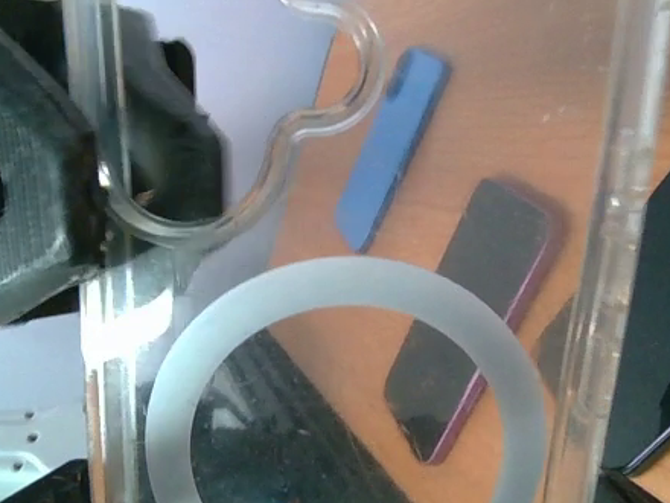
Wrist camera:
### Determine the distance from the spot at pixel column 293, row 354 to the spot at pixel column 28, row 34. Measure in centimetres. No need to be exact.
9 cm

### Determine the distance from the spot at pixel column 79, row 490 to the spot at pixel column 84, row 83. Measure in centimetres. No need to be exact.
6 cm

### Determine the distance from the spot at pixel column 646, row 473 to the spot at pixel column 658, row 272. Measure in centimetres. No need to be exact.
7 cm

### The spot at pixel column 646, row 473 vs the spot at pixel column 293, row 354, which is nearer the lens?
the spot at pixel column 293, row 354

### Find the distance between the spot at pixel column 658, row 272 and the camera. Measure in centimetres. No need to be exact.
21 cm

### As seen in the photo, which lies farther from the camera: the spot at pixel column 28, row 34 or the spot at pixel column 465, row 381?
the spot at pixel column 28, row 34

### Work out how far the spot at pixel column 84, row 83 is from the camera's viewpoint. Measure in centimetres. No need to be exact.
8 cm

